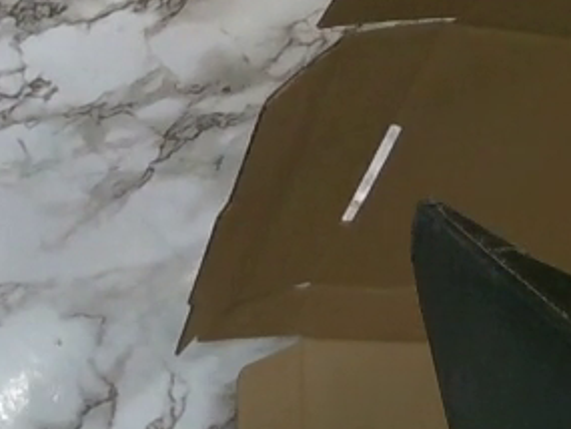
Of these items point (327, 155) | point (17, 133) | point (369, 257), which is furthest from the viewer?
point (17, 133)

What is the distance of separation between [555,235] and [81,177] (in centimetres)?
19.0

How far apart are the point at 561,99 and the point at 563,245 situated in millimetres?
85

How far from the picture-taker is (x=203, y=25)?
36.6 cm

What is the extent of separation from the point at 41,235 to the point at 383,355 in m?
0.15

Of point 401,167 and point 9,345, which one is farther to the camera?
point 9,345

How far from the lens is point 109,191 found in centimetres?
33.3

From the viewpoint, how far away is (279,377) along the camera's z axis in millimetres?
325

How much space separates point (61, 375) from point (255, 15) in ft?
0.61

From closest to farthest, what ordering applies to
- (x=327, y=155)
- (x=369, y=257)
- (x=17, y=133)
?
1. (x=327, y=155)
2. (x=369, y=257)
3. (x=17, y=133)

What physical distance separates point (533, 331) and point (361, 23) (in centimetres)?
11.5

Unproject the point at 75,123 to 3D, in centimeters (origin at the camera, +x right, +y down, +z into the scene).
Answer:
(-9.3, -4.0, 33.8)

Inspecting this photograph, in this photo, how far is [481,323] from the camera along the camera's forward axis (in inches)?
4.61

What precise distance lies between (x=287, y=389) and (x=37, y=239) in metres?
0.12

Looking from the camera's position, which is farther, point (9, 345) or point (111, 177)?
point (111, 177)

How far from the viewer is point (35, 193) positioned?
0.33 m

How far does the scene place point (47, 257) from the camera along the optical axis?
31.9 cm

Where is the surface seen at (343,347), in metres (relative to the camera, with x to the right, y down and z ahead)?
(0.023, 0.054, 0.337)

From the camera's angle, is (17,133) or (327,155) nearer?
(327,155)

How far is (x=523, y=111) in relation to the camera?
23.3 cm

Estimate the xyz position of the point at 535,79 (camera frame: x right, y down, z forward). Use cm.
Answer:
(7.0, -3.8, 22.1)

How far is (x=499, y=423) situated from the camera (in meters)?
0.11

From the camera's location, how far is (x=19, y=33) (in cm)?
34.2
